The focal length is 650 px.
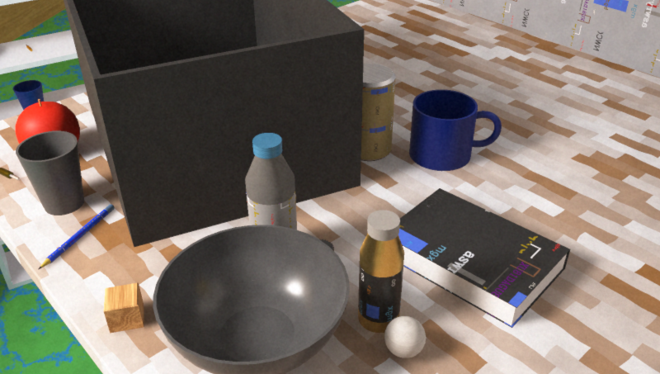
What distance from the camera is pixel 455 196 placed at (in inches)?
31.55

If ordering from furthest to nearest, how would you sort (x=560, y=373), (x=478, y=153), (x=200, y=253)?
(x=478, y=153), (x=200, y=253), (x=560, y=373)

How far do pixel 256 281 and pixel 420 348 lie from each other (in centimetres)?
19.2

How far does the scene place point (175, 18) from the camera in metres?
1.049

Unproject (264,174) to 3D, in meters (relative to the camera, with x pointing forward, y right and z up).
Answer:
(0.672, -0.068, 0.013)

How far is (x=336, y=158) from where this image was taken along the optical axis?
83.0cm

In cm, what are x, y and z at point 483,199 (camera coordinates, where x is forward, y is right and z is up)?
(84.7, 20.0, -1.6)

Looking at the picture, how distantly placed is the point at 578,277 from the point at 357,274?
24.6 cm

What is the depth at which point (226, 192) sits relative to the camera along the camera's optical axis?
788mm

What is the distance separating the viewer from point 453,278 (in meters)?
0.698

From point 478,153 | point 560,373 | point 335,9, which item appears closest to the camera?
point 560,373

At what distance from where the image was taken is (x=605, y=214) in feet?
2.690

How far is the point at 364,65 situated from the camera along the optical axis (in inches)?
35.13

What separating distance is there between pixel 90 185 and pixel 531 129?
644mm

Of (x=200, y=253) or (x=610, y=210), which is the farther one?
(x=610, y=210)

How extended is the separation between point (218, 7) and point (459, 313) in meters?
0.657

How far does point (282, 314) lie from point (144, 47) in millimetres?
576

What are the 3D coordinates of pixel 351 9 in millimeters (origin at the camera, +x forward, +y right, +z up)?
(1399, 45, 381)

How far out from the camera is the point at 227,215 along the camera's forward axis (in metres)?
0.806

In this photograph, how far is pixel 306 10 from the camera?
2.874 feet

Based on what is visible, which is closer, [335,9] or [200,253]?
[200,253]

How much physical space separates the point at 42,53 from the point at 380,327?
58.40 inches

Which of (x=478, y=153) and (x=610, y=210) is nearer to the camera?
(x=610, y=210)
